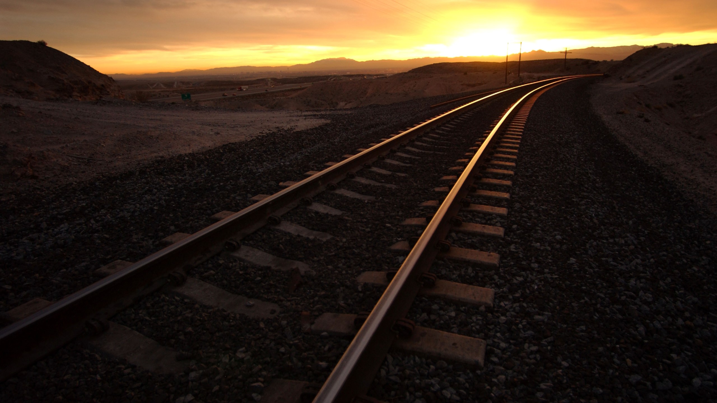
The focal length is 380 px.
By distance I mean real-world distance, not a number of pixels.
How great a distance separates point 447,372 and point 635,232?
3086 mm

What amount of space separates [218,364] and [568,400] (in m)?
2.06

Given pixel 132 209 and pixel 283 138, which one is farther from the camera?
pixel 283 138

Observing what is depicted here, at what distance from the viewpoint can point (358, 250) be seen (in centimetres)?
378

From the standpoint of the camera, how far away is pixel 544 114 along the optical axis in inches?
500

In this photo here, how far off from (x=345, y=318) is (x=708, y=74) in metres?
37.9

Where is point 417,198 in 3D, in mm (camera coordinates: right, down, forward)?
(807, -36, 5129)

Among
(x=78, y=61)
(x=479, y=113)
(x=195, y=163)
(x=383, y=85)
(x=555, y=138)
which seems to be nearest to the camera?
(x=195, y=163)

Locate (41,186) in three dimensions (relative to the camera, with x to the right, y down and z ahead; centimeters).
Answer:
(-485, -23, 576)

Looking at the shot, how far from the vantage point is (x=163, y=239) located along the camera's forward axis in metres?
3.90

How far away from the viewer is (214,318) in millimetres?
2766

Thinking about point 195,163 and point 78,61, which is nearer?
point 195,163

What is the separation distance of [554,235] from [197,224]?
12.7ft

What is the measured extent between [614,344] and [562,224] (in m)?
1.95

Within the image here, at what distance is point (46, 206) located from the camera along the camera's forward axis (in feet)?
16.2

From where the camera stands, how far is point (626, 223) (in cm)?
426

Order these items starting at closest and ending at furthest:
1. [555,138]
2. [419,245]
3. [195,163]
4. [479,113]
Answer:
[419,245], [195,163], [555,138], [479,113]

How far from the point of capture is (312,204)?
15.9 feet

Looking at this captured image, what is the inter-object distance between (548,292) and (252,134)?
27.3ft

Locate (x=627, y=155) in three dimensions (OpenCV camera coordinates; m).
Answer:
(5.43, -0.93, 7.60)

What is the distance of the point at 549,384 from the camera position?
2.15 metres

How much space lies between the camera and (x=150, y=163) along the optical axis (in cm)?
693
